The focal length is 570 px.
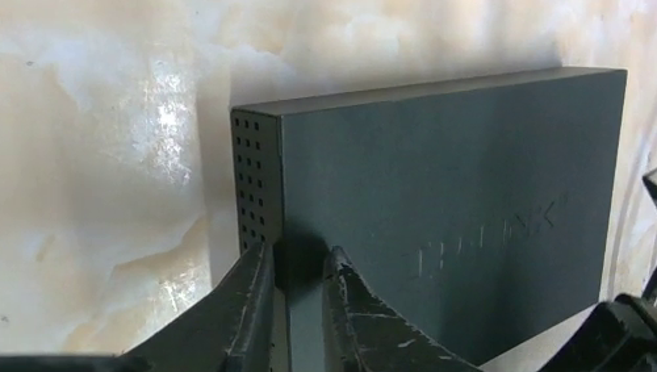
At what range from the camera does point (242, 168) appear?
15.1 cm

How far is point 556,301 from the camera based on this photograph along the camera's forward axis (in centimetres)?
22.7

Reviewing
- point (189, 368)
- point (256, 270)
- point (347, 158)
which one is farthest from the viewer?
point (347, 158)

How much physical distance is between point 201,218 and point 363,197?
0.044 meters

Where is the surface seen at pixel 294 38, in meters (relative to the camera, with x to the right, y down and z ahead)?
(-0.010, -0.042, 0.161)

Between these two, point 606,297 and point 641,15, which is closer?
point 641,15

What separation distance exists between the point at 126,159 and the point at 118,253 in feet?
0.079

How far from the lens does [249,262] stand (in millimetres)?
128

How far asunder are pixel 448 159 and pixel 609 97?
89 mm

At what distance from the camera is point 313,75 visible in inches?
6.58

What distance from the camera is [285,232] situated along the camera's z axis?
5.55 inches

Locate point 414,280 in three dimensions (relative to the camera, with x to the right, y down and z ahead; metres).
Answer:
(0.026, 0.029, 0.173)

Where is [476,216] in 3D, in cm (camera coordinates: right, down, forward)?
(4.7, 1.0, 18.5)

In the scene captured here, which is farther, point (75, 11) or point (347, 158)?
point (347, 158)

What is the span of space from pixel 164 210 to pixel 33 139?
0.122 feet

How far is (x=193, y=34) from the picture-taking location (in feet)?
0.467

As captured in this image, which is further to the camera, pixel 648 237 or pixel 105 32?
pixel 648 237

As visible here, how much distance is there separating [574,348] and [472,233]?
0.060 meters

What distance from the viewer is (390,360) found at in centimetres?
7.7

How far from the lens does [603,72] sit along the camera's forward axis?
8.47 inches

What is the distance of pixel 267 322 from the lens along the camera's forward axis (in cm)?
11.1

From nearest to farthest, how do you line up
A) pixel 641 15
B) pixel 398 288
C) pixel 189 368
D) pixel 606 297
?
pixel 189 368 → pixel 398 288 → pixel 641 15 → pixel 606 297

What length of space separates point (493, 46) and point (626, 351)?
4.48 inches
